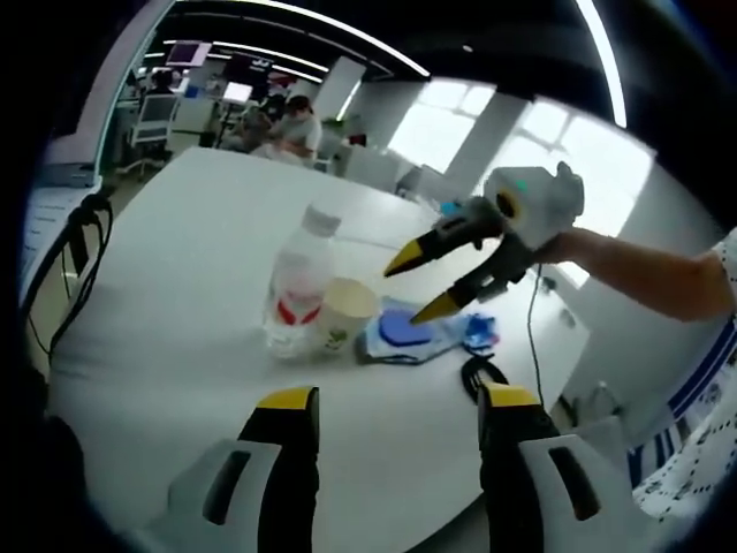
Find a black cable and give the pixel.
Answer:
[481,373]

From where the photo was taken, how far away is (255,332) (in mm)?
261

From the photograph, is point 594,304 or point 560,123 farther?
point 560,123

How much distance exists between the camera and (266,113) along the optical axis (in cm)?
178.8

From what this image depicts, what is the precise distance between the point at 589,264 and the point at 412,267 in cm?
21.7

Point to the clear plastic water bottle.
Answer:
(297, 282)

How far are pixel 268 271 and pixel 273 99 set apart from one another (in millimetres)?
2631

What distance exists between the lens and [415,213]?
114.5 cm

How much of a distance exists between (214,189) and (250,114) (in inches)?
86.67

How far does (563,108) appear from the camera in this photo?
1817 mm

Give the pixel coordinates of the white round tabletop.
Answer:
(173, 265)

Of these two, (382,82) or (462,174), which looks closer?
(462,174)

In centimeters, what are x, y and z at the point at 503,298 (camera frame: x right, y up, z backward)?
(40.0, -5.1, -81.6)

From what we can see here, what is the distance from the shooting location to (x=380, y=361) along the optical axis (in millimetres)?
330

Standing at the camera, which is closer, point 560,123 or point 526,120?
point 560,123

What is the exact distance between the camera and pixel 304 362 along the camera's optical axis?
269 millimetres

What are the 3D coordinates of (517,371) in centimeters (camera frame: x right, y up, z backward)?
(28.3, -19.6, -47.8)

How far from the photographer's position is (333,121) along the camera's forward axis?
2787 millimetres

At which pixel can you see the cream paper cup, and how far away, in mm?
[343, 315], 252 mm

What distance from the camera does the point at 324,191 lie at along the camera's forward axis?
2.554ft

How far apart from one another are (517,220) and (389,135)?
4852mm
